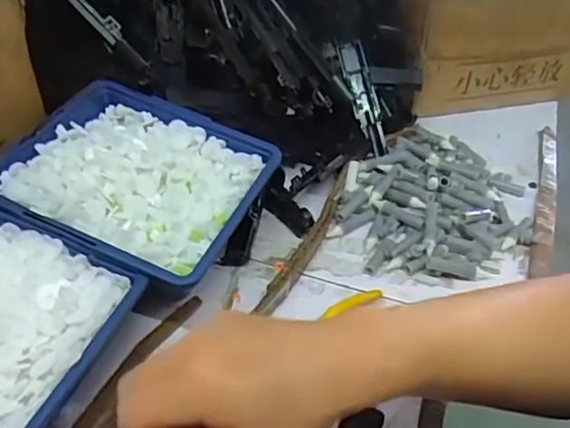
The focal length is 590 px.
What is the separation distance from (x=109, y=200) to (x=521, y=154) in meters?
0.39

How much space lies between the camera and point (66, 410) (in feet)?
1.17

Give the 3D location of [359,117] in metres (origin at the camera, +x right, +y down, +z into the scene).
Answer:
(0.069, -0.089, 0.540)

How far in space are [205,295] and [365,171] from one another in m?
0.19

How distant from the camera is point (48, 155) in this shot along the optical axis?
0.41 meters

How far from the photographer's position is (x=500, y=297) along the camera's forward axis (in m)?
0.34

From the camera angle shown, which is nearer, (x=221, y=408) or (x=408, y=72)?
(x=221, y=408)

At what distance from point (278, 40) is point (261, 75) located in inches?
1.82

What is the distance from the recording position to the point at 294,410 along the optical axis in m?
0.27

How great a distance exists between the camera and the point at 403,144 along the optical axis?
0.54 metres

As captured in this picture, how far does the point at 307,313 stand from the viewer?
1.371 feet

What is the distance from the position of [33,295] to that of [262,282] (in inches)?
6.17

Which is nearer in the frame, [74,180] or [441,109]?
[74,180]

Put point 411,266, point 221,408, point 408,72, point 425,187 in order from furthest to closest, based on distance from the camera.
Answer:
point 408,72
point 425,187
point 411,266
point 221,408

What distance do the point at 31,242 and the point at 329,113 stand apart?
278mm

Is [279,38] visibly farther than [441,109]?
No

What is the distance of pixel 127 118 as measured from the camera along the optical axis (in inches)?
18.43

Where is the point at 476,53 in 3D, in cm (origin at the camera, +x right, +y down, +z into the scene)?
(18.7, -15.8, 56.4)

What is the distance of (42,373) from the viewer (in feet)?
1.04

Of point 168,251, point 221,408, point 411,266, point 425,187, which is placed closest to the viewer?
point 221,408

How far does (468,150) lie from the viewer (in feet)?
1.81

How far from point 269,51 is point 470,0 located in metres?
0.19

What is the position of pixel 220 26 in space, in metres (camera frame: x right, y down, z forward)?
(-0.056, -0.163, 0.514)
